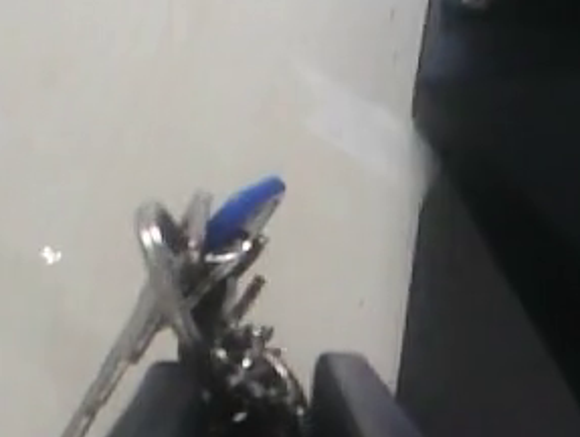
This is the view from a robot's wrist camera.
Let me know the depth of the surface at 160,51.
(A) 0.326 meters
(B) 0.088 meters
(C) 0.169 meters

(A)

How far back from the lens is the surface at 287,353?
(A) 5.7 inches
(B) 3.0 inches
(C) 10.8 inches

(C)

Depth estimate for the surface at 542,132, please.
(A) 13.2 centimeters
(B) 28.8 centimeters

(B)

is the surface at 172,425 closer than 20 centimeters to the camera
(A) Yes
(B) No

(A)

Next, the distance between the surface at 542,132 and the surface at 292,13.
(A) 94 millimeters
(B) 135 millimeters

(A)

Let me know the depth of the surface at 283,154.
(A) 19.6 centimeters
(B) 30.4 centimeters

(B)

